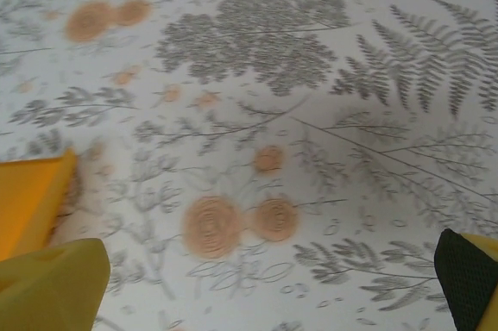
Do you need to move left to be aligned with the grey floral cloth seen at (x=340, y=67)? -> no
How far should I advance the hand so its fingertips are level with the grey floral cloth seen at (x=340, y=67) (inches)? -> roughly 7 inches
